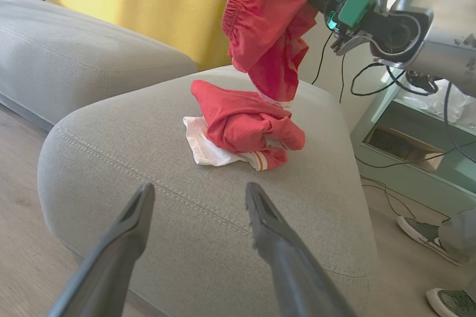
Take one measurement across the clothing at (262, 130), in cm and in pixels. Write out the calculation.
Actual size ≈ 16.4 cm
Opposite edges: (197, 101), (300, 148)
Size in pixels = √((300 − 197)² + (148 − 101)²) = 113 px
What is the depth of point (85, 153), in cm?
33.0
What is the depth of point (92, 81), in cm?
61.3
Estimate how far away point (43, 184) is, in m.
0.377
